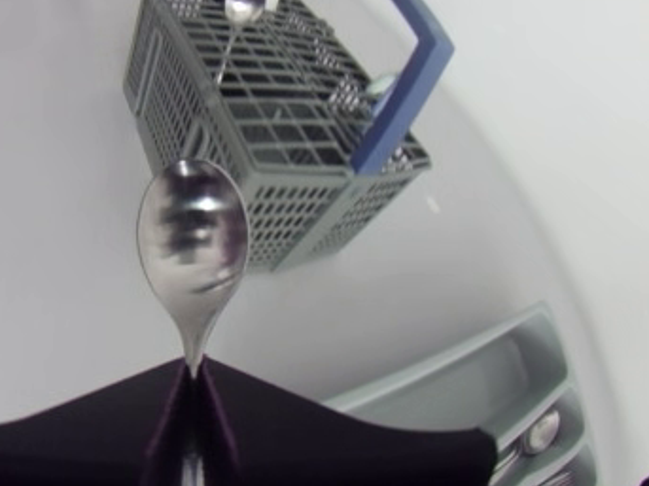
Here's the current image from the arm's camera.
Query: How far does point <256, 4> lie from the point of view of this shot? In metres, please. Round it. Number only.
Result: 0.27
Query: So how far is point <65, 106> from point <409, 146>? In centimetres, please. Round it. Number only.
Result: 28
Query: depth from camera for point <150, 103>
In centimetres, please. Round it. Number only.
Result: 30
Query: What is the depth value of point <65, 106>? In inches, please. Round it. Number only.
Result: 12
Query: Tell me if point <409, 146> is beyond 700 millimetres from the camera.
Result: no
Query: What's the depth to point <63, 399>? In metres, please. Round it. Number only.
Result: 0.20
